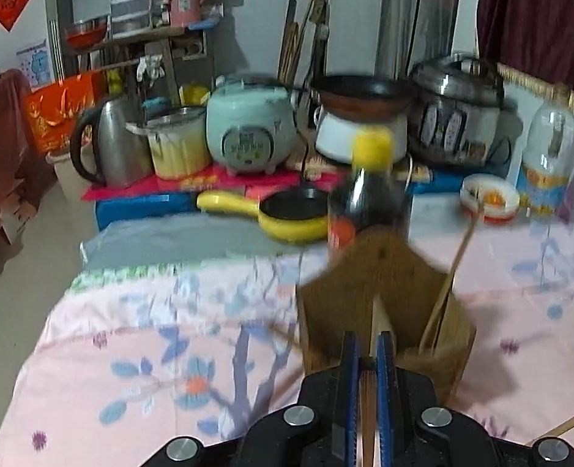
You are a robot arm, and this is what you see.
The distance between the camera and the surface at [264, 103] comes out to 793 millimetres.
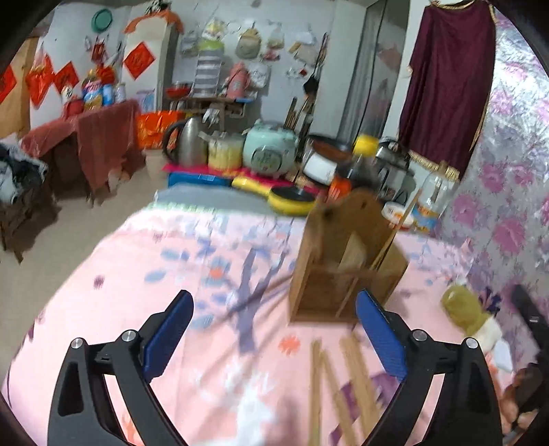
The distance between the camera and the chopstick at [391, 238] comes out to 283 millimetres.
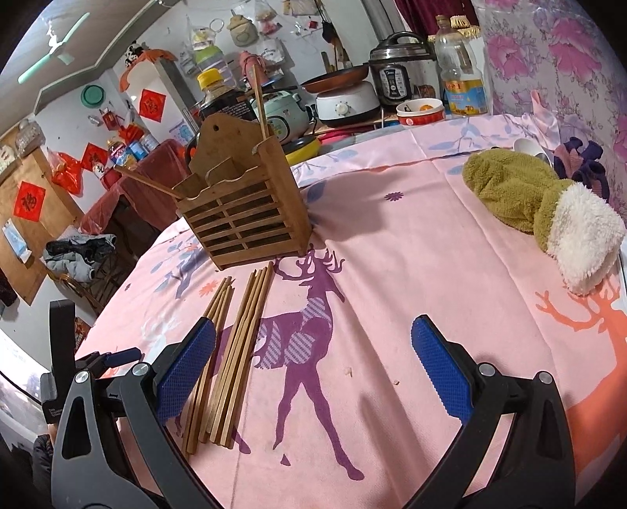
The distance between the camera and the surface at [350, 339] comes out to 173 millimetres.
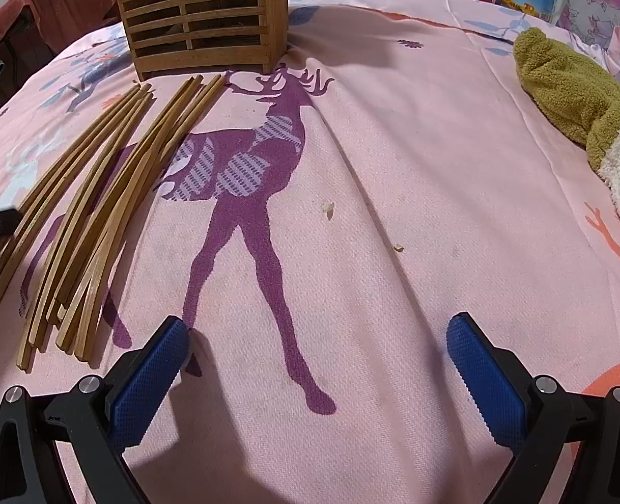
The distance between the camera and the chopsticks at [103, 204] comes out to 141 millimetres.
